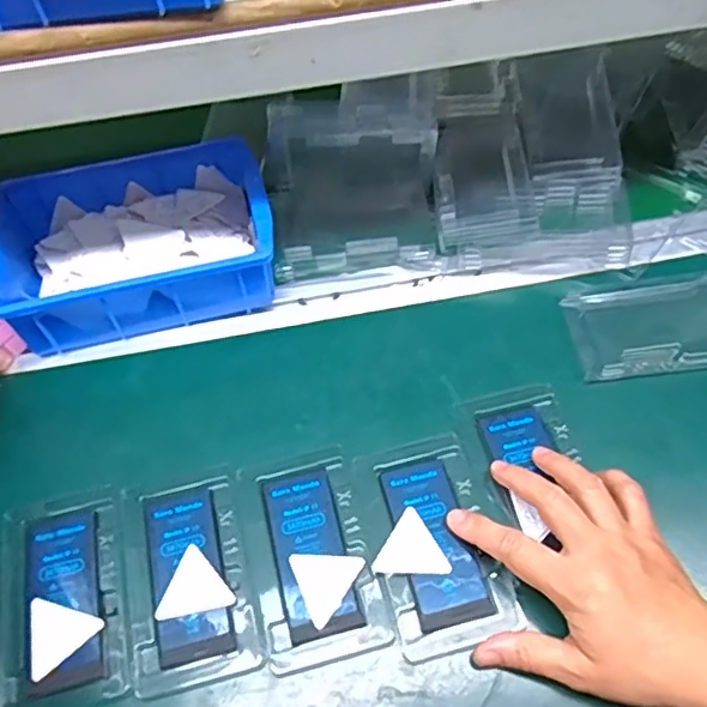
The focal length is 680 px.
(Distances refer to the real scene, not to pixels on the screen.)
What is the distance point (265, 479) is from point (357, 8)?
286 mm

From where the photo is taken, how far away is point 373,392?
1.570 feet

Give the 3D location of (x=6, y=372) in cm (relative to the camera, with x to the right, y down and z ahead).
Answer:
(-25.8, 1.4, 50.3)

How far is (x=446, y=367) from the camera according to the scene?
487mm

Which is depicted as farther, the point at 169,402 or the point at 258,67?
the point at 169,402

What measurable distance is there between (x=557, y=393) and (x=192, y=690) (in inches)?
11.73

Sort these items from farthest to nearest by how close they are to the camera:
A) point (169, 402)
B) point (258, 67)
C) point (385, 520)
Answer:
point (169, 402), point (385, 520), point (258, 67)

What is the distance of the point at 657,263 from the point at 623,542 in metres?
0.247

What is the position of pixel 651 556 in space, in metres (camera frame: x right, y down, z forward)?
(0.167, 0.114, 0.379)

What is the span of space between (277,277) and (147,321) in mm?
102

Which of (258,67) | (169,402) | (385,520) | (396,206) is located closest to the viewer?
(258,67)

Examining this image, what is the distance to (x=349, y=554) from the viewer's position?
0.419 m

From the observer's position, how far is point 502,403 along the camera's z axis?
0.469 metres

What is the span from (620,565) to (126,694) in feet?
0.938

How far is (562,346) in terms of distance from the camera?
19.35 inches

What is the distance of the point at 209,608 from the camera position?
403mm

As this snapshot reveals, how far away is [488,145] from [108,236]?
0.316 m

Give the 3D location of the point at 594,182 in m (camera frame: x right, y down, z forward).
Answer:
(0.194, -0.137, 0.541)

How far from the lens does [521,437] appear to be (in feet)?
1.480

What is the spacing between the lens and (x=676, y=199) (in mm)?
567

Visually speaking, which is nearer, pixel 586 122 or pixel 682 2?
pixel 682 2

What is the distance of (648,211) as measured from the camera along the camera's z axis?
1.895 ft

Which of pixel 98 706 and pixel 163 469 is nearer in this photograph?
pixel 98 706
